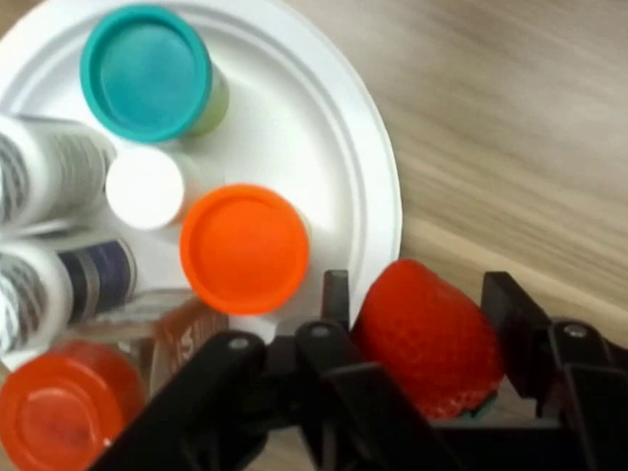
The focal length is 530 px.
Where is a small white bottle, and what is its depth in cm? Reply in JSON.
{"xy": [145, 187], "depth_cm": 20.5}
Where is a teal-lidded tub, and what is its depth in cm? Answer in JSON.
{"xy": [145, 72], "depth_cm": 20.5}
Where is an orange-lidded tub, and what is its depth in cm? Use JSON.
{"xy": [244, 249], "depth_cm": 20.7}
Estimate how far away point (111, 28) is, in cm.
20.1
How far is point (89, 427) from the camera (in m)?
0.162
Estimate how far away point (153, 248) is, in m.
0.267
